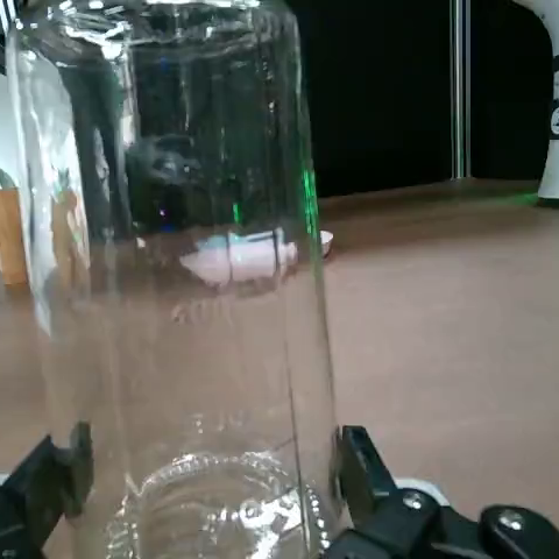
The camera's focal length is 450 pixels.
**Question:** How far is the jar located at (170, 267) from the end effector fingertips? I need it in centimeters.
**Answer:** 6.9

